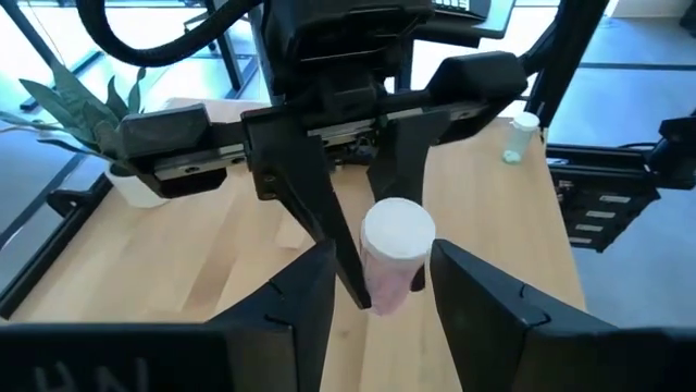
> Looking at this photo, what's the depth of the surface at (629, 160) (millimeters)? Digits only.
610
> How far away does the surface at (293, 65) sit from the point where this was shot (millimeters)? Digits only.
149
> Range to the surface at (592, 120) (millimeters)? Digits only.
1974
